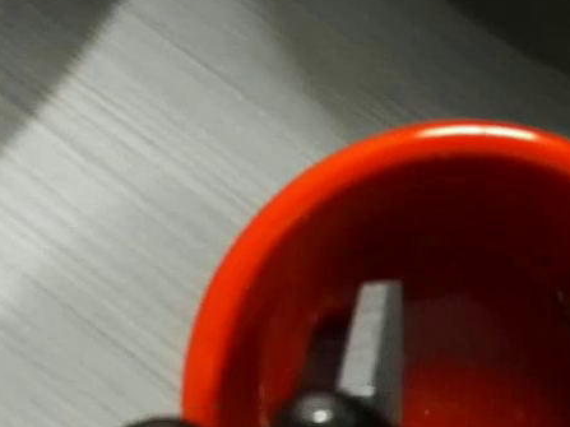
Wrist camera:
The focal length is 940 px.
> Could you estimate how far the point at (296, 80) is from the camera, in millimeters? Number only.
247
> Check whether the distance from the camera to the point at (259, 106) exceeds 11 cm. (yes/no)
Yes.
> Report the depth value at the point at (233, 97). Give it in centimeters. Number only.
24.9
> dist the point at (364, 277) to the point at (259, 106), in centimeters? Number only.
5.7
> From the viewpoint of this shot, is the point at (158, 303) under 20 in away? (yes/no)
Yes.
